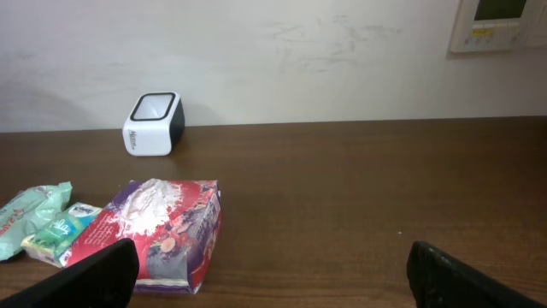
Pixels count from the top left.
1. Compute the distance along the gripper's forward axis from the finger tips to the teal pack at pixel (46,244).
0.16 metres.
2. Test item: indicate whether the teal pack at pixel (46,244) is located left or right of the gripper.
Left.
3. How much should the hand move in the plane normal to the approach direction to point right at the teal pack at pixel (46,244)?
Left 0.25 metres and down 0.14 metres.
